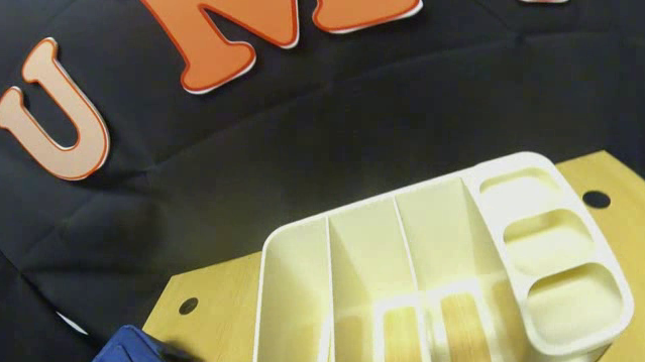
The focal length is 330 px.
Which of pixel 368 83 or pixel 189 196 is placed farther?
pixel 189 196

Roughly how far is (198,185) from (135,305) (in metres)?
0.504

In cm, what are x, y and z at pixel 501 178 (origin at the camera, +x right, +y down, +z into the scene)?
(18.7, -1.1, 30.5)

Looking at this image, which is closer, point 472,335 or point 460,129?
point 472,335

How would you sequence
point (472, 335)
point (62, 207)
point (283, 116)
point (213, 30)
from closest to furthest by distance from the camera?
1. point (472, 335)
2. point (213, 30)
3. point (283, 116)
4. point (62, 207)

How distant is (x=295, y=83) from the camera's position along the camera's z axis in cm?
42.8

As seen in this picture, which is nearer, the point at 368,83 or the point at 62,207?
the point at 368,83

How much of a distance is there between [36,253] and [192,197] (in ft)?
1.697

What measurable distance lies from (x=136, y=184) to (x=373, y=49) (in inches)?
18.97

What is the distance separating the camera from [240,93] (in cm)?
43.6

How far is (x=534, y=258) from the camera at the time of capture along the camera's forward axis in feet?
0.735

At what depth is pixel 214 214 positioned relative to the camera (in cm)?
60.0

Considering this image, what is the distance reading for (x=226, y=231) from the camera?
2.066 ft

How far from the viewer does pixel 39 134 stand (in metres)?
0.452

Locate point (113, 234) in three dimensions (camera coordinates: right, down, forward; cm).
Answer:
(-47.2, 11.9, 61.7)

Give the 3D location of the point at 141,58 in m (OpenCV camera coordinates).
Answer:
(-0.250, -0.219, 0.395)

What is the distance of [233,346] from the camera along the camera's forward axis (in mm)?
450

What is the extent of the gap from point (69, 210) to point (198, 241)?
32.3cm

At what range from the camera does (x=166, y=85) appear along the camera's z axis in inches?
16.63

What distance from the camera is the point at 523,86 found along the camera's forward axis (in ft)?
1.355

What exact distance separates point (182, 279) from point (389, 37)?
736 millimetres

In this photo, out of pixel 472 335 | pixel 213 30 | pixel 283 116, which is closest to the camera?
pixel 472 335

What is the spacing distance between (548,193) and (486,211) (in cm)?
7.6
